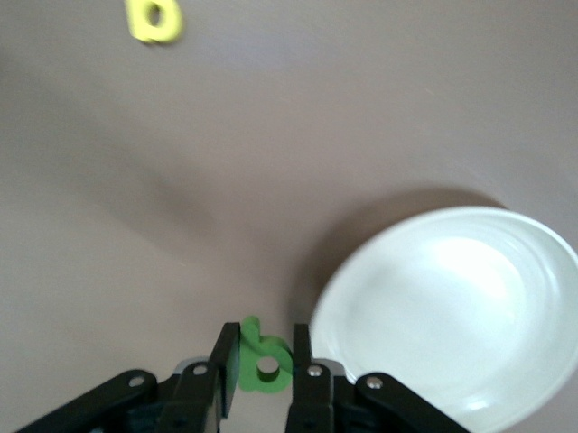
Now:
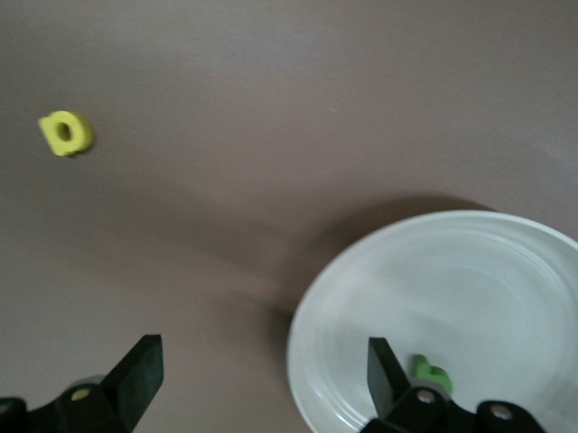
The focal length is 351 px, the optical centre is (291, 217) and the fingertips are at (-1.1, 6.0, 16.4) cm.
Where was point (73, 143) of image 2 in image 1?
[160, 31]
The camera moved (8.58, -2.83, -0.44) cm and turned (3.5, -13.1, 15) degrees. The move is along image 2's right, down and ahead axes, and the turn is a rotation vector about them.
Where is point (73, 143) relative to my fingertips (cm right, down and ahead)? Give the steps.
Match in image 1: (160, 31)
Lens distortion: small
Corrected for the turn = (160, 31) rotated by (-3.5, 13.1, -15) degrees = (211, 95)
Shift in x = 211 − 73 = 138 px
Pixels from centre = 211 − 291 = -80 px
Depth = (focal length × move right − pixels from centre × move ahead) ÷ shift = (351 × 8.58 − (-80) × (-0.44)) ÷ 138 = (3011.58 − 35.2) ÷ 138 = 2976.38 ÷ 138 = 21.6 cm
Right of the camera ≈ -13.6 cm
Down from the camera ≈ -4.6 cm
Offset = (right, down, depth) − fingertips = (-13.6, -4.6, 21.6) − (-1.1, 6.0, 16.4) = (-12.5, -10.6, 5.2) cm
Would the fingertips close on that exact spot? no
